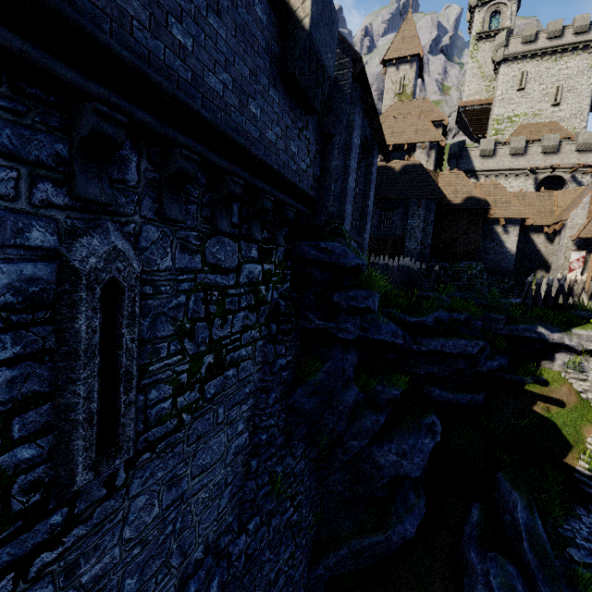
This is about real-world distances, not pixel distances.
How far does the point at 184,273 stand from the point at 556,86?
53.0m

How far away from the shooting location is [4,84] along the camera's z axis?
7.49ft

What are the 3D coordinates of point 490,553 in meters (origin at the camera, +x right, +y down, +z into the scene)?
(5.67, 7.50, 8.62)

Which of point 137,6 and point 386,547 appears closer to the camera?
point 137,6

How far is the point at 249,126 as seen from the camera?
4520 millimetres

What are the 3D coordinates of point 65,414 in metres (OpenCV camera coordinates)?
(-2.28, 1.17, 2.92)

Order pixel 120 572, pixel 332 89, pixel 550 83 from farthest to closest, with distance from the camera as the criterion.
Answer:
pixel 550 83 → pixel 332 89 → pixel 120 572

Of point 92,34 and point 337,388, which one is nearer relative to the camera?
point 92,34

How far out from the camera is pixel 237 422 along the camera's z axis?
6.00m

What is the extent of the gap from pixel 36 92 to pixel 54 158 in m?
0.50

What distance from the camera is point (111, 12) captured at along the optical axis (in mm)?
2549

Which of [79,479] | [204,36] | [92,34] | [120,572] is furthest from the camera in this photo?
[120,572]

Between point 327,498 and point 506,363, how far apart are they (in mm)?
10680

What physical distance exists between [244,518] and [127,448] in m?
4.45

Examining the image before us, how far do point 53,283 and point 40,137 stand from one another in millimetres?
1259

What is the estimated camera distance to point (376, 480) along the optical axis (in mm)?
10156

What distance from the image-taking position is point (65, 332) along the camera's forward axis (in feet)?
9.31

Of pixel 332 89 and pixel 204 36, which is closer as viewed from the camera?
pixel 204 36

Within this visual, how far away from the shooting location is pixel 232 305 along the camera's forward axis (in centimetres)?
537

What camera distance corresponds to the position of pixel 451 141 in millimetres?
72125

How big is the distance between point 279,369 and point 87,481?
14.8ft

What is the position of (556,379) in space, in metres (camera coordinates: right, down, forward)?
(13.14, 4.22, 14.94)

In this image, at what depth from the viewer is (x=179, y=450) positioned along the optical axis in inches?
180
